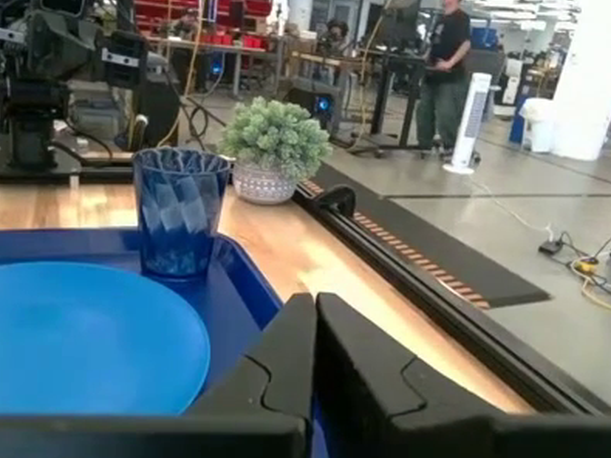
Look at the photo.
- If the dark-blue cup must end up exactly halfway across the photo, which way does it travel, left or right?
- right
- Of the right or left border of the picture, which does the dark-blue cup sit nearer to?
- left
